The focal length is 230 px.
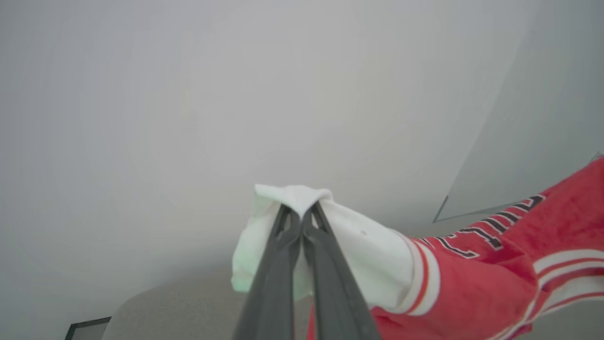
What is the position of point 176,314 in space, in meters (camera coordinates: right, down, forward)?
(-0.255, 0.309, 0.466)

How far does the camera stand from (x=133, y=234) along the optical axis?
1.840 feet

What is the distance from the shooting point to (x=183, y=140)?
1.485 feet

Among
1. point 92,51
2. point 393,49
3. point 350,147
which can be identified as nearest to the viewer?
point 92,51

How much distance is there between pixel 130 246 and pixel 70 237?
0.437 ft

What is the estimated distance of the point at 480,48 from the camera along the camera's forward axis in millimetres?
470

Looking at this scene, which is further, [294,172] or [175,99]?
[294,172]

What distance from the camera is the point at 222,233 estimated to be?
0.61 metres

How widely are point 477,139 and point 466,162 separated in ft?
0.24

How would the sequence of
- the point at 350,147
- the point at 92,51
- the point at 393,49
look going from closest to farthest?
the point at 92,51 < the point at 393,49 < the point at 350,147

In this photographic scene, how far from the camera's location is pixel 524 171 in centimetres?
75.3

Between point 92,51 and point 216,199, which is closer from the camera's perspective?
point 92,51

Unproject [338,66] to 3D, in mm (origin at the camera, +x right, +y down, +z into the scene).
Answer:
(71, -183, 432)

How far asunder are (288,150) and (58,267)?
23.79 inches

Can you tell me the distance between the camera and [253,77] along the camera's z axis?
16.25 inches

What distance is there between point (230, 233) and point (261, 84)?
406 millimetres

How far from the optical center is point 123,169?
461 mm

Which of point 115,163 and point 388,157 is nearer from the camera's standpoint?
point 115,163

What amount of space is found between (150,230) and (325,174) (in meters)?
0.45

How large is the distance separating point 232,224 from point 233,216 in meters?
0.03

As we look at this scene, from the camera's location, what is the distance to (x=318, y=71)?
0.43 metres

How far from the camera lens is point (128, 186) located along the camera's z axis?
48.4cm

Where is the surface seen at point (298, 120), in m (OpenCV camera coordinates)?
(-0.005, -0.090, 0.476)
